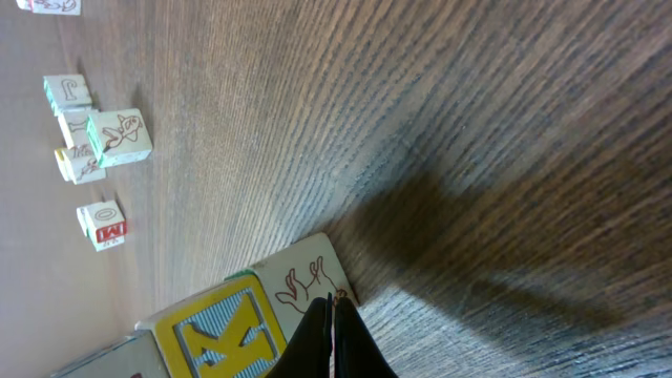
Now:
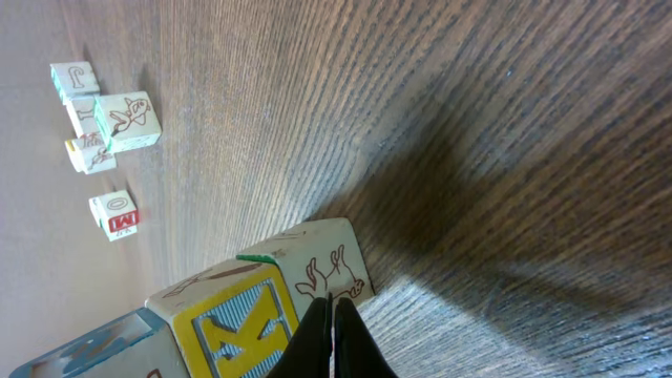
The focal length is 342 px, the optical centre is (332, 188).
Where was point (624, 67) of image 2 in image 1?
[553, 132]
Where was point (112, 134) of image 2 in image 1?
[104, 150]
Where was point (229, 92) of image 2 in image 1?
[219, 118]
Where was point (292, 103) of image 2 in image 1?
[277, 134]
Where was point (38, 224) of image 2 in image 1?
[23, 232]
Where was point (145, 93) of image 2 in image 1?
[137, 111]
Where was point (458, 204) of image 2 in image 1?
[423, 237]
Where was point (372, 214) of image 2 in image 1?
[348, 241]
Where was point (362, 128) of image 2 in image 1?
[340, 163]
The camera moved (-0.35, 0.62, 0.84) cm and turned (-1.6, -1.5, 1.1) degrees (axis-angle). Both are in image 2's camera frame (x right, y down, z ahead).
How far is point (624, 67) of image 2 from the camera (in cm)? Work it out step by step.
Match in image 1: (553, 132)
Lens distortion: small
Corrected for the turn = (553, 132) rotated by (1.6, 1.5, -1.1) degrees = (566, 117)
Shift in x = 566 − 624 = -58 px
Pixels from centre = 566 − 332 = 234 px
Depth = (focal length × move right − pixels from centre × move ahead) / shift = (342 × (-0.35) − 234 × 0.84) / (-58) = (-119.7 − 196.56) / (-58) = -316.26 / (-58) = 5.5 cm
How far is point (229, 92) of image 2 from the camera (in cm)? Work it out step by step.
Match in image 1: (219, 118)
Lens distortion: small
Corrected for the turn = (219, 118) rotated by (1.6, 1.5, -1.1) degrees = (227, 111)
Shift in y = 111 − 92 = 19 px
Pixels from centre = 111 − 188 = -77 px
Depth = (focal length × move down − pixels from centre × move ahead) / shift = (342 × 0.62 − (-77) × 0.84) / 19 = (212.04 − (-64.68)) / 19 = 276.72 / 19 = 14.6 cm
